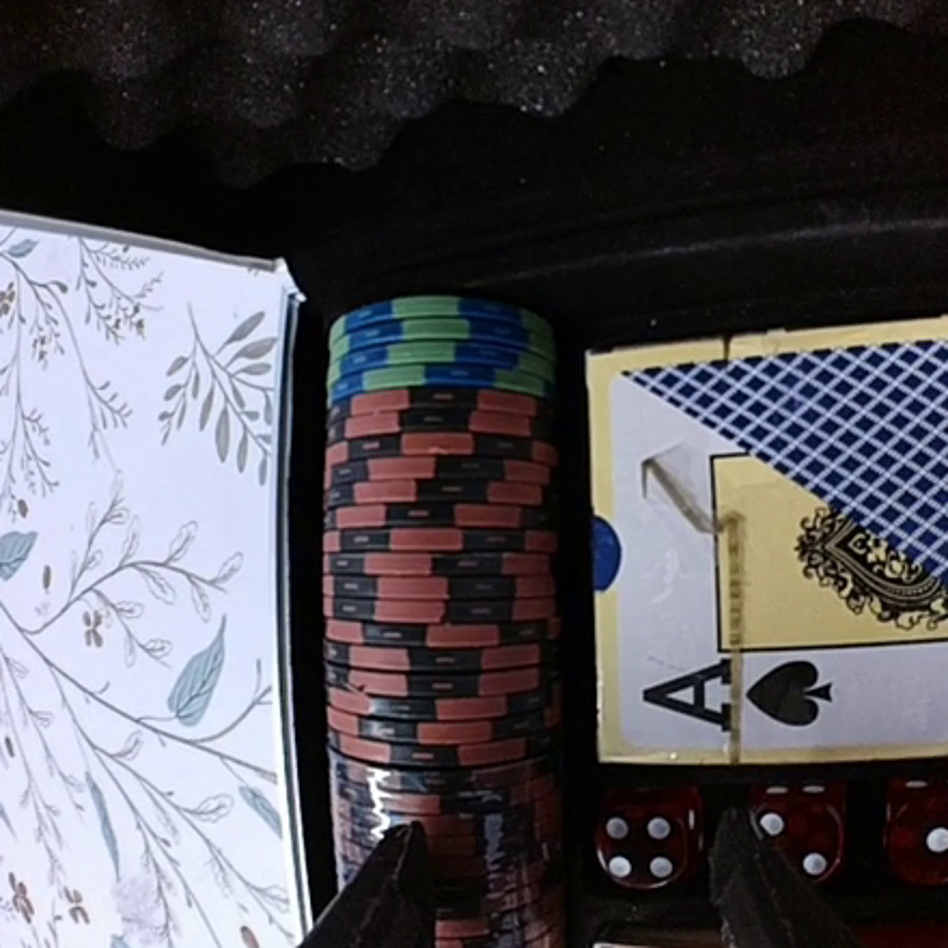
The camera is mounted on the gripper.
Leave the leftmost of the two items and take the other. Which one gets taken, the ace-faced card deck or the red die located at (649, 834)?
the ace-faced card deck
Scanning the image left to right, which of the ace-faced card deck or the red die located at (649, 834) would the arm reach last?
the ace-faced card deck
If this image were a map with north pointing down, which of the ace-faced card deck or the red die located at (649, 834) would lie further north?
the red die
